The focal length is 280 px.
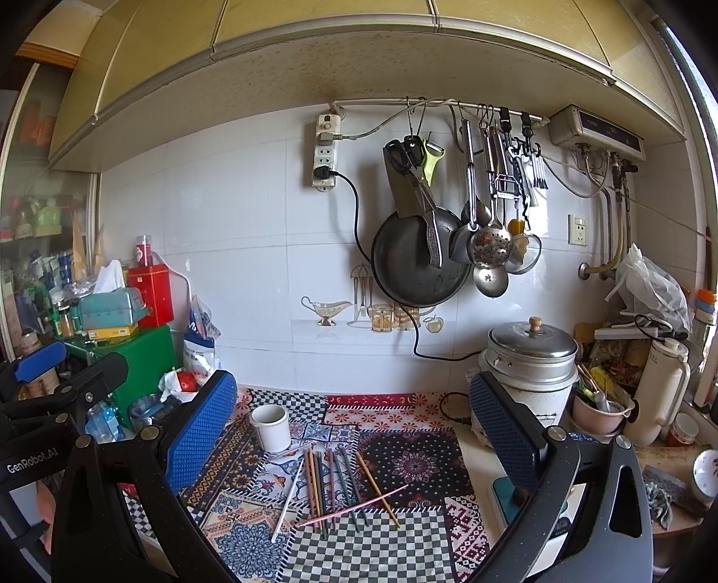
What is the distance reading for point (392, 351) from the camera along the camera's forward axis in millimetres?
739

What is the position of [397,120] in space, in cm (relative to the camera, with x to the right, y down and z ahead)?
(12.0, -45.4, 60.7)

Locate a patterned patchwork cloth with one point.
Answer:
[395,552]

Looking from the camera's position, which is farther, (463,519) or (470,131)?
(470,131)

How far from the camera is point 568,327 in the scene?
0.664m

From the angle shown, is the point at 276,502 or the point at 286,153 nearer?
the point at 276,502

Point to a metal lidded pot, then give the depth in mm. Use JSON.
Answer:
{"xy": [530, 363], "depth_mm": 466}

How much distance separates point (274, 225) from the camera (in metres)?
0.703

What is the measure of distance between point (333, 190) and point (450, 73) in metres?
0.409

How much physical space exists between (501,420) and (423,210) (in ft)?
1.762

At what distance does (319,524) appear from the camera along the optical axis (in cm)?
37.6

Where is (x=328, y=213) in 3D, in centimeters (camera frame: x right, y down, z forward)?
(-5.8, -21.0, 68.1)

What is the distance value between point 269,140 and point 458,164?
20.02 inches

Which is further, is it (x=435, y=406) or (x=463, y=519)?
(x=435, y=406)

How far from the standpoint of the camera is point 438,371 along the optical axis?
0.738m

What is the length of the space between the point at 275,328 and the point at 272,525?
0.522 meters

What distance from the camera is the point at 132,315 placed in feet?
1.991

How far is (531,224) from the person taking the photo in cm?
62.3

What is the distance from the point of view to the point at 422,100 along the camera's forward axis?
1.686ft

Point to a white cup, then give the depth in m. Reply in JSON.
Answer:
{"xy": [270, 428], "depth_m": 0.557}
